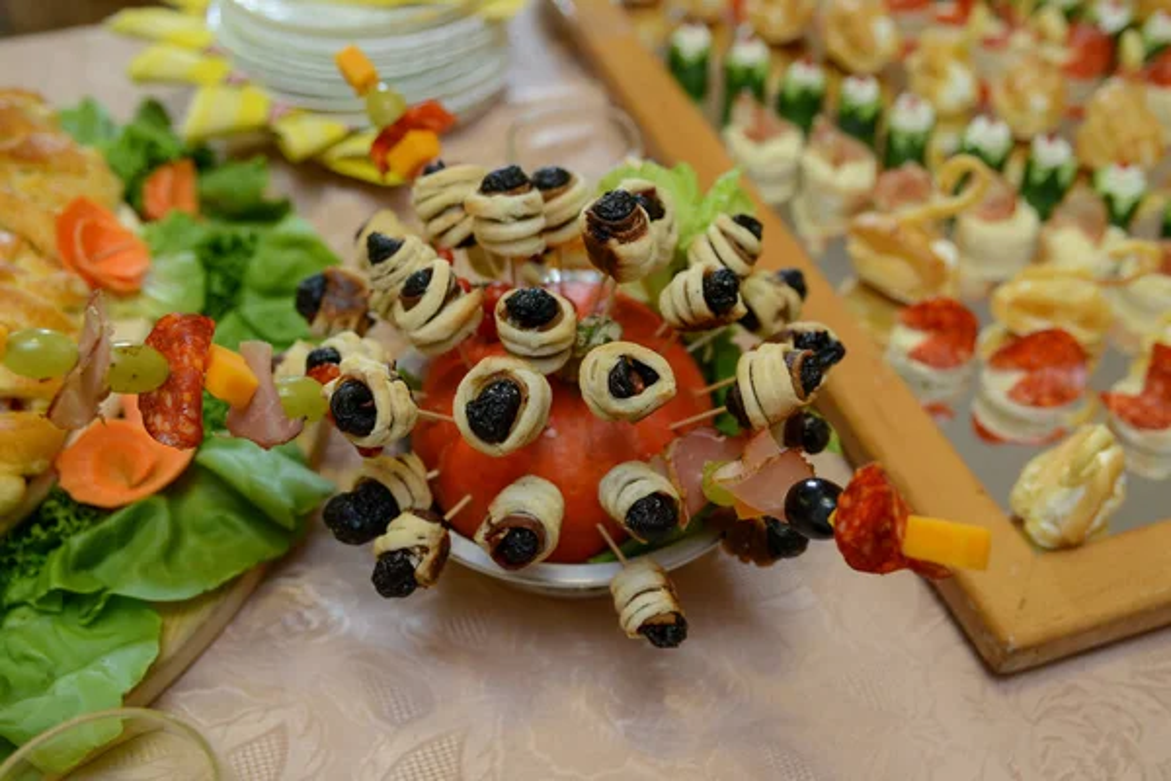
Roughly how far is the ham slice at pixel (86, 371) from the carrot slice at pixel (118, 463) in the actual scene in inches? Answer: Approximately 5.9 in.
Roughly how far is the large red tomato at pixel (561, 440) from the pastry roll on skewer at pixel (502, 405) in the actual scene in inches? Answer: Approximately 2.2 in.
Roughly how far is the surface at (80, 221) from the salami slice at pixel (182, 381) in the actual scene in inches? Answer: Approximately 9.3 in.
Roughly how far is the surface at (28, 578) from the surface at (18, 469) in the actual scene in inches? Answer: Approximately 1.6 in.
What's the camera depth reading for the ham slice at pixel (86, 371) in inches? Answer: Somewhere near 19.5 in.
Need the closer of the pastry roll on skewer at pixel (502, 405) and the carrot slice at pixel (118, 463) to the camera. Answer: The pastry roll on skewer.
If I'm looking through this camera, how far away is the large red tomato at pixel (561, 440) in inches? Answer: Depth: 22.8 in.
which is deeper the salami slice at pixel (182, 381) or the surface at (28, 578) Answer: The surface at (28, 578), I'd say.
